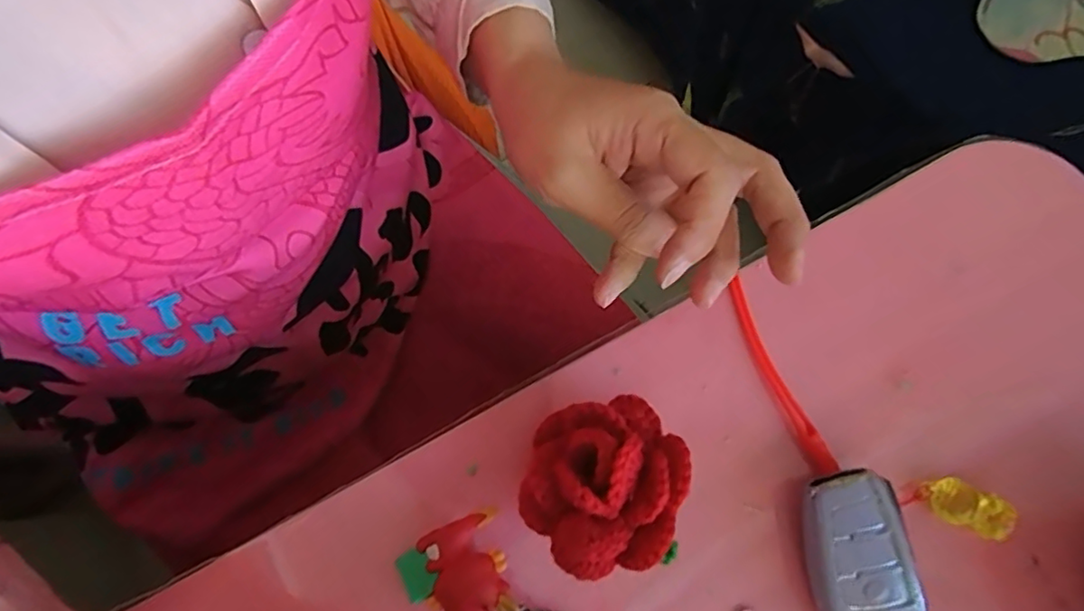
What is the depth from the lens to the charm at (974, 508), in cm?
24.6
